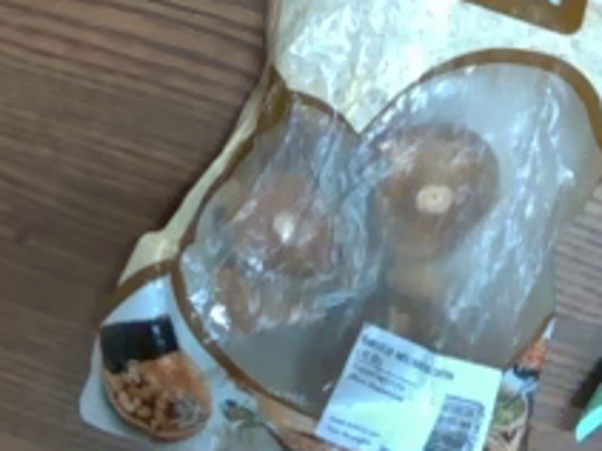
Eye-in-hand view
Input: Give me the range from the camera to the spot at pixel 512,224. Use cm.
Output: Approximately 28.2 cm.
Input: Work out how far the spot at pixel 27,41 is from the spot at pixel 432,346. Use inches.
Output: Just about 6.7 in.
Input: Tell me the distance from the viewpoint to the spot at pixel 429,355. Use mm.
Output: About 282 mm.
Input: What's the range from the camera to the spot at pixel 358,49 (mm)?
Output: About 281 mm.
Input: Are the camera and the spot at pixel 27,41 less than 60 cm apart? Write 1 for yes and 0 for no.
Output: 1
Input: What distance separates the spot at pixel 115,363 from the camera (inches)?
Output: Roughly 11.5 in from the viewpoint.
